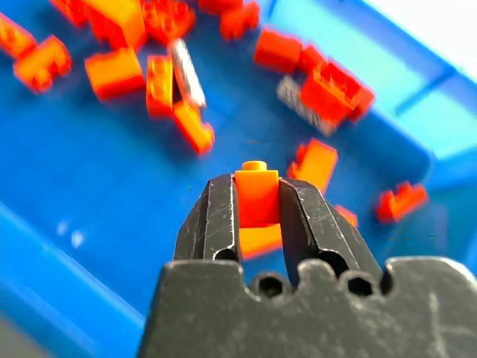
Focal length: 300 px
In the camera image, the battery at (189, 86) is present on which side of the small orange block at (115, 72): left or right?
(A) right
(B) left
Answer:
(A) right
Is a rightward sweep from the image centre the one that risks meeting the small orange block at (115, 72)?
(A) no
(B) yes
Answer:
(A) no
